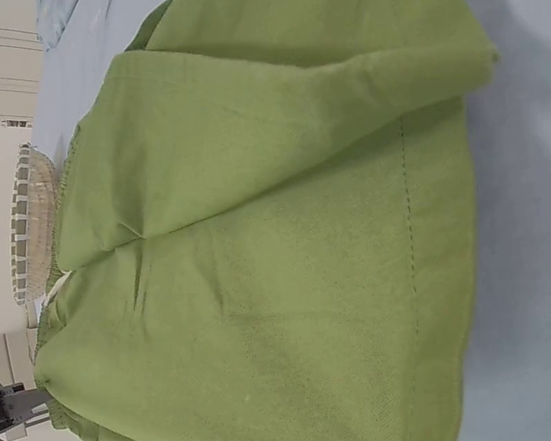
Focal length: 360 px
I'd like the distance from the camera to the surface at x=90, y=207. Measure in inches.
10.3 inches
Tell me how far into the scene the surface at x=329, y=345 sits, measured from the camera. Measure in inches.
4.7 inches
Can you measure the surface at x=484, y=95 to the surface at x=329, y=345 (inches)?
3.8 inches
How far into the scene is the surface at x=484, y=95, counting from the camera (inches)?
3.8 inches
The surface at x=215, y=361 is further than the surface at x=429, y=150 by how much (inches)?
2.6 inches
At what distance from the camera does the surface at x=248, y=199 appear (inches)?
6.2 inches
